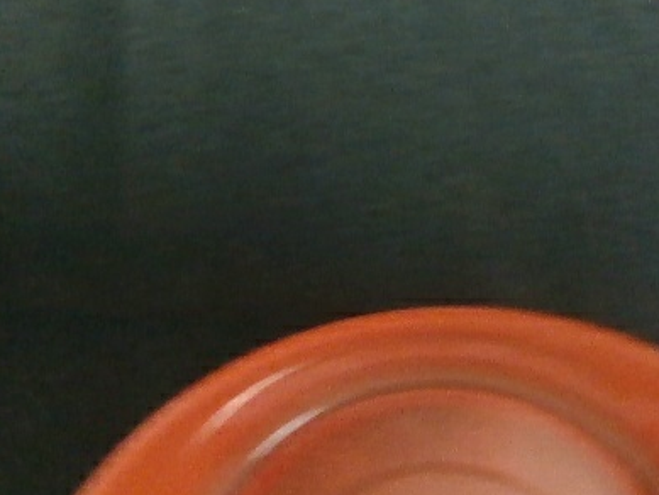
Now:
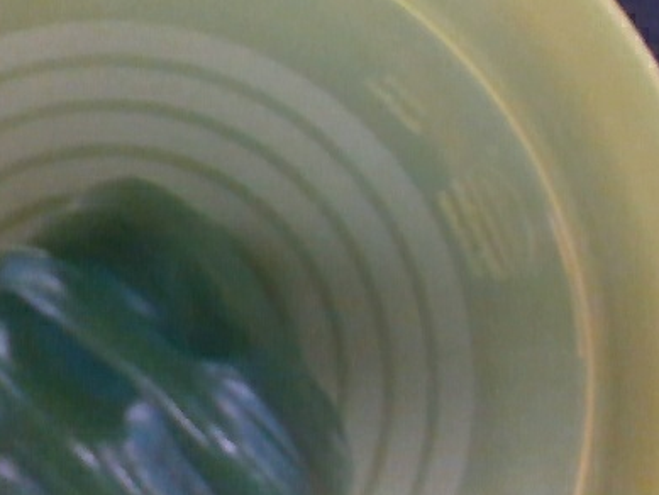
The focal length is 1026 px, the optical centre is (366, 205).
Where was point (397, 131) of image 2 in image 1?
out of view
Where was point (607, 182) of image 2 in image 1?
out of view
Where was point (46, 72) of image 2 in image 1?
out of view
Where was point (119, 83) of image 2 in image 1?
out of view
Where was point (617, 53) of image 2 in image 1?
out of view
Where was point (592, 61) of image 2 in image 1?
out of view
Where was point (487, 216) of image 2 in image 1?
out of view
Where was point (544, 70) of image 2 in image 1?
out of view
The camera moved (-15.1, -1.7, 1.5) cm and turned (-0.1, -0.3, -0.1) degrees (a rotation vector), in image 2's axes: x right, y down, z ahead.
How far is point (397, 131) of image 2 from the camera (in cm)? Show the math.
Same point in image 1: out of view, so can't triangulate
Depth ~ 15.8 cm
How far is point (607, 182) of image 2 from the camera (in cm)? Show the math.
Same point in image 1: out of view, so can't triangulate
Depth ~ 14.8 cm
